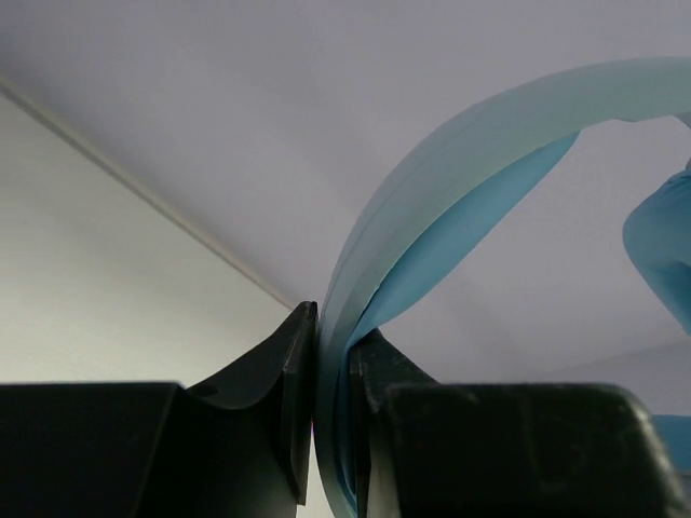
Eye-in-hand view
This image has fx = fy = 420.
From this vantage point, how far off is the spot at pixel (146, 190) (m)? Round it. 0.58 m
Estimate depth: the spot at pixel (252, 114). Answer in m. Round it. 0.49 m
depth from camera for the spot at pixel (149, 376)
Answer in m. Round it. 0.49 m
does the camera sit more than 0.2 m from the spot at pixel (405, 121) yes
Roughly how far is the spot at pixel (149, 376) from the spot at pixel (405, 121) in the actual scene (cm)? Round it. 42 cm
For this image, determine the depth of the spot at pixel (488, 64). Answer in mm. 434 mm
